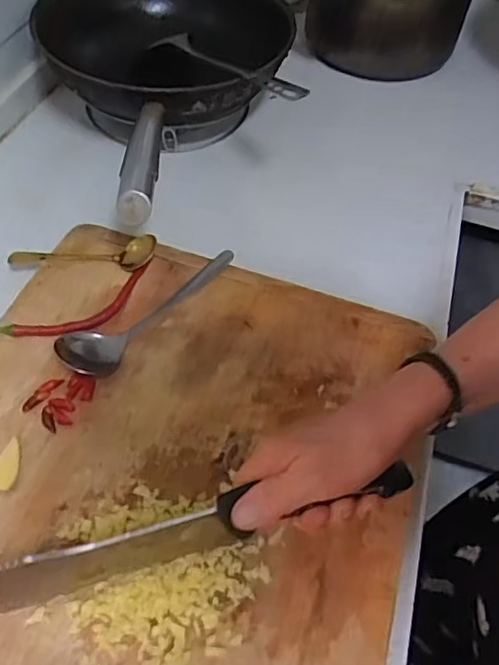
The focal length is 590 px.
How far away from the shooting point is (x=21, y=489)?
460mm

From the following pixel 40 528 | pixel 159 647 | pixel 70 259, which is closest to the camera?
pixel 159 647

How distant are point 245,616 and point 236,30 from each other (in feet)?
2.671

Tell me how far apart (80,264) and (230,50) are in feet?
1.808

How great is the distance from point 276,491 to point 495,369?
15.5 cm

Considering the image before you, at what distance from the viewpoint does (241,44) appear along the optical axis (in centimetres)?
93.3

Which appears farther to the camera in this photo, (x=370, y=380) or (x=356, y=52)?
(x=356, y=52)

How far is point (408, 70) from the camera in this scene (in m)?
0.867

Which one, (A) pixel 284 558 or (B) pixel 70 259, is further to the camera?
(B) pixel 70 259

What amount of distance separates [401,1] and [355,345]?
50.7cm

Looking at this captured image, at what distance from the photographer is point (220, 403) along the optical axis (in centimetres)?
51.5

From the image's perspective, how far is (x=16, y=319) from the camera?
53.3 centimetres

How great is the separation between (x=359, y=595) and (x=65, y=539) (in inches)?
8.55

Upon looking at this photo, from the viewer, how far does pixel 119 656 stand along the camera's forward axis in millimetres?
404

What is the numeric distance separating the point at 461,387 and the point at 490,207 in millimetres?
451

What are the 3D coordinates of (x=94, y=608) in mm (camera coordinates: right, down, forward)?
(-107, 190, 416)

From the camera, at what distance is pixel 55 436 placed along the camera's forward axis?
19.16 inches

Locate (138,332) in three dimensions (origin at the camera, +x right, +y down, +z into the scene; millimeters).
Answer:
(-104, -1, 550)

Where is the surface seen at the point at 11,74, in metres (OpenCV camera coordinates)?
(-0.306, -0.332, 0.731)

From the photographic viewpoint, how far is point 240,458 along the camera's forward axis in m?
0.485

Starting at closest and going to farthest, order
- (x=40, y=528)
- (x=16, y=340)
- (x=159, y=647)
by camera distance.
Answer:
(x=159, y=647), (x=40, y=528), (x=16, y=340)

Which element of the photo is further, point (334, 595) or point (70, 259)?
point (70, 259)

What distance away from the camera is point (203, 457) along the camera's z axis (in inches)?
19.23
